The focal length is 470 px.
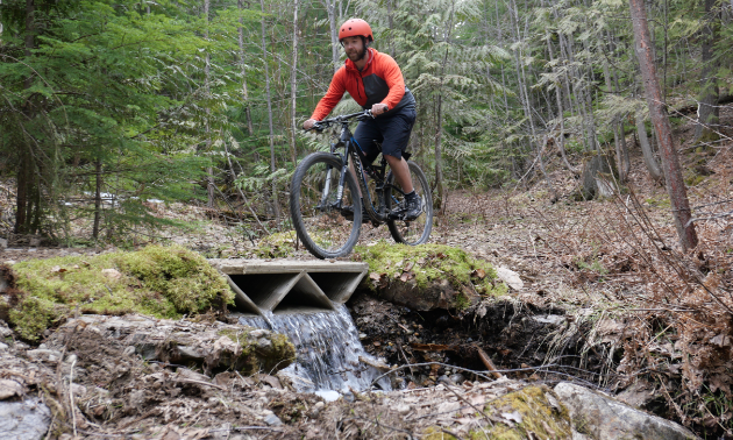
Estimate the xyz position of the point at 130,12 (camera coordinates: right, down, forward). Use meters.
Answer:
(-2.65, -2.34, 5.31)

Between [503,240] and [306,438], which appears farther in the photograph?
[503,240]

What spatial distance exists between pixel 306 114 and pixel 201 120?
361 inches

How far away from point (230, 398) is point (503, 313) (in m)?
3.30

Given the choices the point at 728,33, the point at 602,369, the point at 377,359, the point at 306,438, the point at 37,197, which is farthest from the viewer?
the point at 728,33

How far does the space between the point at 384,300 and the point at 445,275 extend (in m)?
0.79

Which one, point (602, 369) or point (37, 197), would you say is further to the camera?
point (37, 197)

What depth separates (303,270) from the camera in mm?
4555

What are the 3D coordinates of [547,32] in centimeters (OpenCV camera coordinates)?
(525, -545, 1367)

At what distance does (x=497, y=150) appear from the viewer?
18.0 m

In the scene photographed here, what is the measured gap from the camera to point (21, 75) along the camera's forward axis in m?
4.95

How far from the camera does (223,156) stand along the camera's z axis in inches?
369

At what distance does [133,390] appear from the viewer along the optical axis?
6.82ft

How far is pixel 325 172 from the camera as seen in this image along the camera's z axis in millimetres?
5020

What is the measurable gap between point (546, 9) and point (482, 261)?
991 cm

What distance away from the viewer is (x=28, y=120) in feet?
17.1

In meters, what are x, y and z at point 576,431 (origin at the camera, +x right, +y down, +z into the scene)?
(1.15, 1.15, 2.58)

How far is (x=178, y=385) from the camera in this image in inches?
87.6

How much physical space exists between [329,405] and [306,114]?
14637 millimetres

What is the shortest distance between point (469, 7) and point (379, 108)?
6.77 m

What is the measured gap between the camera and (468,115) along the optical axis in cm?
1148

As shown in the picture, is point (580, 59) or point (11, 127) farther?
point (580, 59)

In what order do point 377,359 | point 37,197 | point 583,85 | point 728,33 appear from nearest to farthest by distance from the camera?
point 377,359, point 37,197, point 728,33, point 583,85
